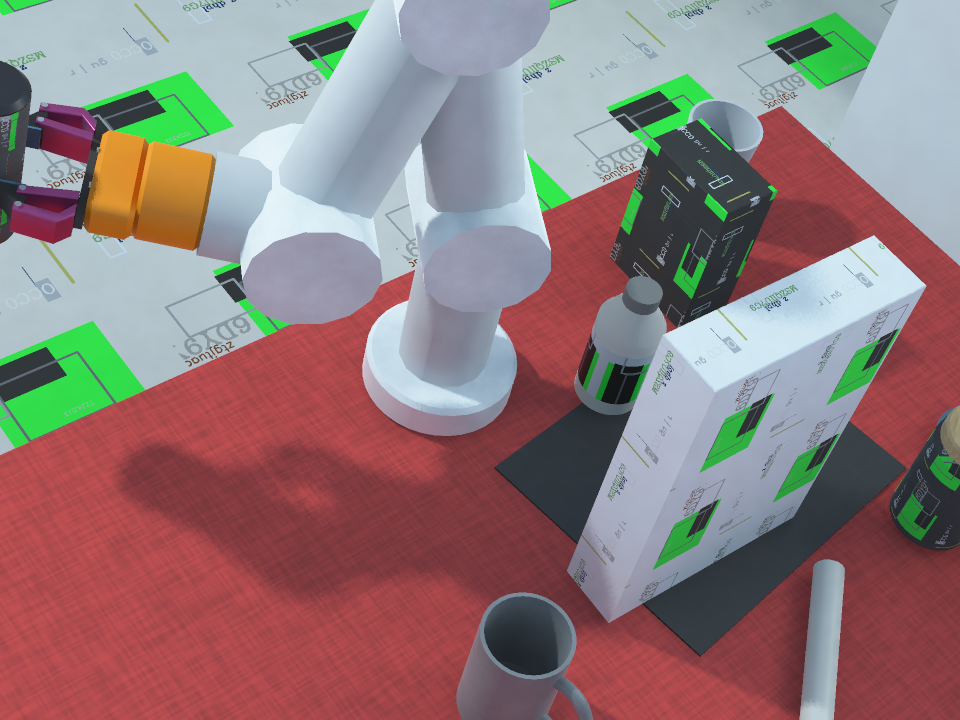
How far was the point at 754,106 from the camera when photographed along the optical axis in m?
2.816

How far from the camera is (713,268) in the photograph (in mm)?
1415

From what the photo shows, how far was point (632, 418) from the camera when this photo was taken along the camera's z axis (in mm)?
1126

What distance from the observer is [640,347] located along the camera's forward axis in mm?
1320

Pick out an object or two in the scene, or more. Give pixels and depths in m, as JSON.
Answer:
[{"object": "box", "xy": [692, 220], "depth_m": 1.392}]

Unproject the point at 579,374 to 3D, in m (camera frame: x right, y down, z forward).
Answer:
(0.084, 0.012, 1.384)

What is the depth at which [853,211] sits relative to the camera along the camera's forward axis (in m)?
1.608

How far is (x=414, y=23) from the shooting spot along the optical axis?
101.2cm

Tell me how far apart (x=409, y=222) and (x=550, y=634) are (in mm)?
1397

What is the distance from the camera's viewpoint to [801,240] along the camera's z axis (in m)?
1.568

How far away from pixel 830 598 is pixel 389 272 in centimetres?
125.3

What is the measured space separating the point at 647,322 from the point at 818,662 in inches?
11.58

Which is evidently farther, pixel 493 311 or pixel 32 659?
pixel 493 311

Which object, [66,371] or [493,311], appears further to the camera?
[66,371]

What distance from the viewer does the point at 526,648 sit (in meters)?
1.196

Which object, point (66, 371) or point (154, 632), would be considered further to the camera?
point (66, 371)

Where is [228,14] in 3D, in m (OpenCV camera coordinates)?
(-0.416, -0.571, 2.724)

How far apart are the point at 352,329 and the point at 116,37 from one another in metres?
1.416
